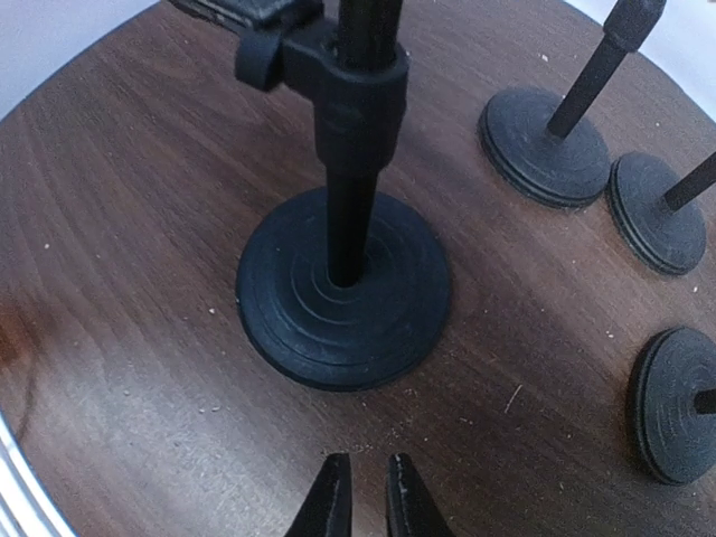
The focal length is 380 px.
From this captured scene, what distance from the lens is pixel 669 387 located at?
0.584ft

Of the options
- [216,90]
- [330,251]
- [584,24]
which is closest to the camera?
[330,251]

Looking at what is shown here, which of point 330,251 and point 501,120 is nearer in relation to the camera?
point 330,251

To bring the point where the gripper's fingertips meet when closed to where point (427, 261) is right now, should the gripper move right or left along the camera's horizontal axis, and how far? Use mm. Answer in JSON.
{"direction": "right", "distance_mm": 32}

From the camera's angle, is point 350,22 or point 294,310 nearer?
point 350,22

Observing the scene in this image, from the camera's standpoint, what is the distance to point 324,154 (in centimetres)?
9.5

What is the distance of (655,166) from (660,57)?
0.902ft

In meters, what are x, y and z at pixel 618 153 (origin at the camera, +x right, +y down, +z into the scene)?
(0.218, -0.096, 0.264)

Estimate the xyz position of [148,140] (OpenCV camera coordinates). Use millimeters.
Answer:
(-156, -91, 236)

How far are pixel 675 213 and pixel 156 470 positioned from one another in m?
0.39

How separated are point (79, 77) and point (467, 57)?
362mm

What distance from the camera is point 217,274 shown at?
0.671ft

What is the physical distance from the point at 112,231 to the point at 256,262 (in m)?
0.11

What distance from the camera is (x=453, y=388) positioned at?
0.19m

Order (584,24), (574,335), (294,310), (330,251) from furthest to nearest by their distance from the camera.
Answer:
(584,24) → (574,335) → (294,310) → (330,251)

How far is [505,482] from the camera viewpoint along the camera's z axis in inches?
6.81

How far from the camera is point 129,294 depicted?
196mm

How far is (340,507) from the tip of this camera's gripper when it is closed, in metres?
0.03

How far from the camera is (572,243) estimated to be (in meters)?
0.23

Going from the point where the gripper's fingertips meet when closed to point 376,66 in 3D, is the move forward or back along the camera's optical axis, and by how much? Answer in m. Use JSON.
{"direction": "back", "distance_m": 0.022}

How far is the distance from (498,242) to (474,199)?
0.104 ft

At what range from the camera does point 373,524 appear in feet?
0.53

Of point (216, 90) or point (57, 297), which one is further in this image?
point (216, 90)

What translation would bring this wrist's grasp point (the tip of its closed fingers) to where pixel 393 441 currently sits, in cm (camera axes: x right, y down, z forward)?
(1.4, 3.5, 8.7)

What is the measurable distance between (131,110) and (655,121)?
48.8 cm

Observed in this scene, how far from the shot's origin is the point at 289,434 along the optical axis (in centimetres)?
17.7

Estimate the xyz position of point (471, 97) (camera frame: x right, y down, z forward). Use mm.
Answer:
(84, -131, 268)
